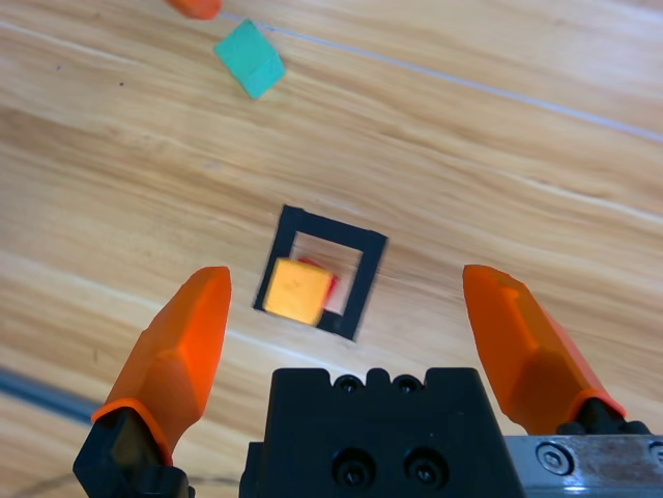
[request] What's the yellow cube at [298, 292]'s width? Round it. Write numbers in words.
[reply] Four centimetres
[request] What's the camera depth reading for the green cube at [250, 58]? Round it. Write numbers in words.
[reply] Thirty-four centimetres
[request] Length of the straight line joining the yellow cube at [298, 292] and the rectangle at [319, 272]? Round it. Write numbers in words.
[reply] Two centimetres
